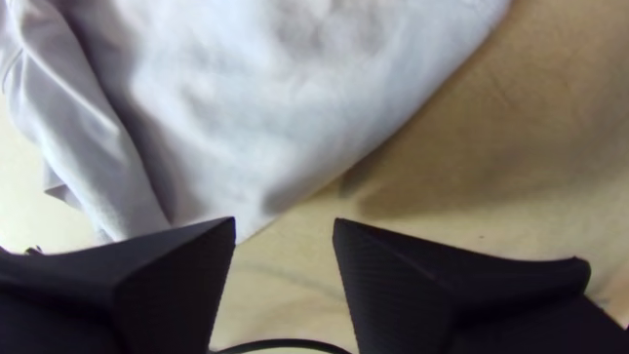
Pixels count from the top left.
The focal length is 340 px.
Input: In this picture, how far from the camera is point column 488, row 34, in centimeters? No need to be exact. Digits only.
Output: 8
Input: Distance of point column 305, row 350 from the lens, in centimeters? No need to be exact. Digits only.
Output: 19
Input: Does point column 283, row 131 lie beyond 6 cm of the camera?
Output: yes
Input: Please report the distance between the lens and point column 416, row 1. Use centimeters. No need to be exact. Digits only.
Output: 8
